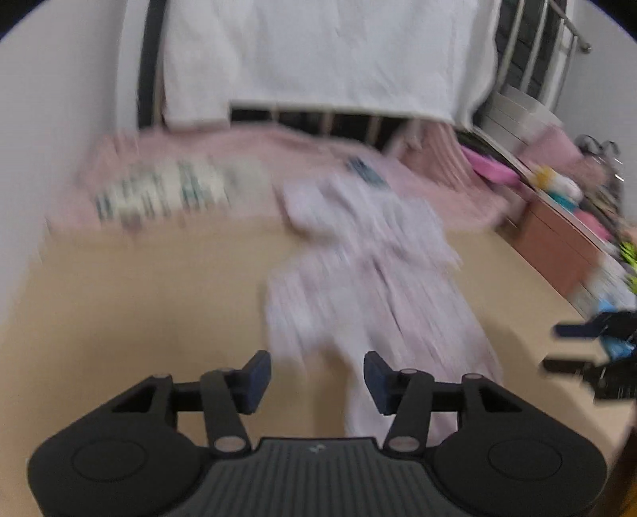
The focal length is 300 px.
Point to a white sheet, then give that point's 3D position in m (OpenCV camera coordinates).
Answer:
(319, 56), at (0.003, -0.475, 0.469)

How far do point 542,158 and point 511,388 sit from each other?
1.780 ft

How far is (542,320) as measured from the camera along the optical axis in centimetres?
32.4

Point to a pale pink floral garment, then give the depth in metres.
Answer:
[370,278], 0.308 metres

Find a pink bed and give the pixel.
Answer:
[265, 140]

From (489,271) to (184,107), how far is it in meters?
0.605

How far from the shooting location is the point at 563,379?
0.247 m

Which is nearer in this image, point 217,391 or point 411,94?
point 217,391

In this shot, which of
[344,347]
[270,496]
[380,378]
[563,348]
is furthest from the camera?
[563,348]

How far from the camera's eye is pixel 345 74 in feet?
1.659

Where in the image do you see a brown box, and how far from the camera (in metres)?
(557, 235), 0.435 metres

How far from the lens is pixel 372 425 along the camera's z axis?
18.0 centimetres

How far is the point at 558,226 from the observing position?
0.430m

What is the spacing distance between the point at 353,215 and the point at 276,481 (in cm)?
38.7

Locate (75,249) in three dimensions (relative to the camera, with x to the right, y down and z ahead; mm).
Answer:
(-271, -43, 246)

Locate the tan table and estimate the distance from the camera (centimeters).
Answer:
(139, 302), 22.0 centimeters

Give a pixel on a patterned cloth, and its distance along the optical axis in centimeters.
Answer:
(167, 191), 31.7 centimeters

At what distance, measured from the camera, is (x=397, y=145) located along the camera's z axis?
65.7 cm

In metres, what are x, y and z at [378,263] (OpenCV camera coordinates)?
(0.069, -0.029, 0.333)

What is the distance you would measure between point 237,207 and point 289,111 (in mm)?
389

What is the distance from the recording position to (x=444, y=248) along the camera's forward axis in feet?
1.308

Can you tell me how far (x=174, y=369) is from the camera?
0.184m

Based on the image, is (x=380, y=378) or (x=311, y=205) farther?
(x=311, y=205)
